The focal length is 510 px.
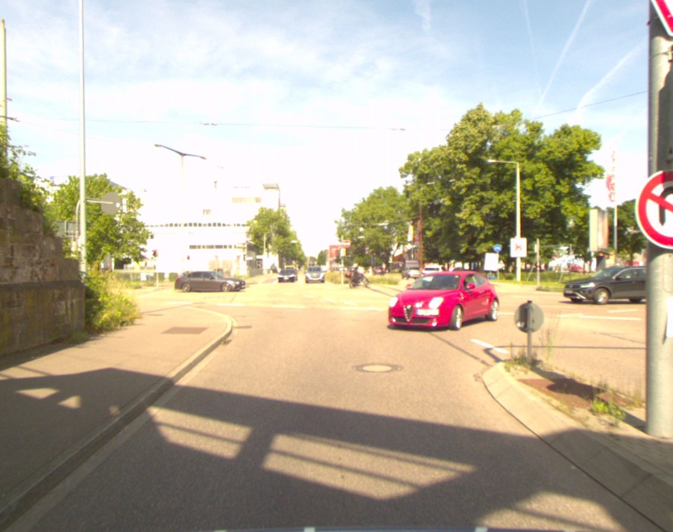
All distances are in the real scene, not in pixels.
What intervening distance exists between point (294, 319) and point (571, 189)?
52737 mm

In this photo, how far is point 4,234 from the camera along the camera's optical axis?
8.14 meters

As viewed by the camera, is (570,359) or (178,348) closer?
(570,359)

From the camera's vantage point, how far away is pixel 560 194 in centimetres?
5949

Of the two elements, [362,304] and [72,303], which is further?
[362,304]

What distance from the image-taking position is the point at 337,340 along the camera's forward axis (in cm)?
1162

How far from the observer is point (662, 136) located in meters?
38.8

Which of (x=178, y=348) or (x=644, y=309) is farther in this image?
(x=644, y=309)

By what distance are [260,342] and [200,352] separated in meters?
2.19

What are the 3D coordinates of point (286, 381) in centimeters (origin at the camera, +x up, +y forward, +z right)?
(-173, 753, -76)

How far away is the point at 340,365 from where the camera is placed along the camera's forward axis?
868 cm

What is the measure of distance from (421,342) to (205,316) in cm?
917

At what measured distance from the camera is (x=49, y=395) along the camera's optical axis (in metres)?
6.31

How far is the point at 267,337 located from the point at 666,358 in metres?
8.08

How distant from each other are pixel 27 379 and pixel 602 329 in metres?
12.8

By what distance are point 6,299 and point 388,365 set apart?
643cm

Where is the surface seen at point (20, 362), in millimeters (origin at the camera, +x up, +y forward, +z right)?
(-1624, 8223, -5317)

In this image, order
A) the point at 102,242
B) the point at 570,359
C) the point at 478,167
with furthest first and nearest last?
the point at 102,242 → the point at 478,167 → the point at 570,359

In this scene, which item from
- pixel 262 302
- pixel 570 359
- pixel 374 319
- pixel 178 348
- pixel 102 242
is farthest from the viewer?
pixel 102 242

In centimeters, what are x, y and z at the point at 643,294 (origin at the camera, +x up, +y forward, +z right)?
(-117, 2081, 1208)

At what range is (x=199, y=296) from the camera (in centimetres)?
2908

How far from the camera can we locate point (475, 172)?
207 ft

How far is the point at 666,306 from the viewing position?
67.7 feet
